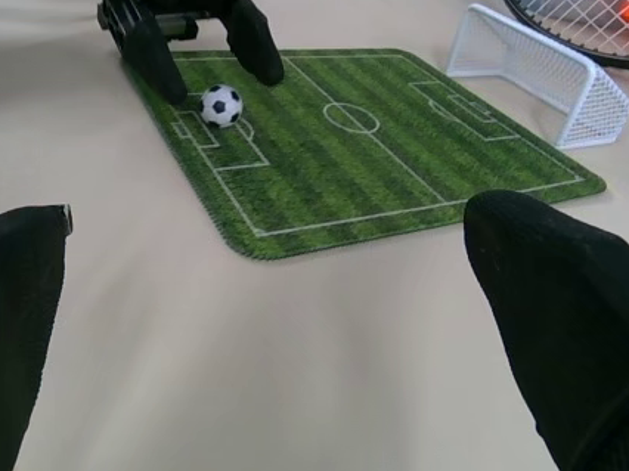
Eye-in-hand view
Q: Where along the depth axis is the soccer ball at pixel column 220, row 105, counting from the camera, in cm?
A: 31.3 centimetres
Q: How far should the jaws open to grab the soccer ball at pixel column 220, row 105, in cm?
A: 2.3 centimetres
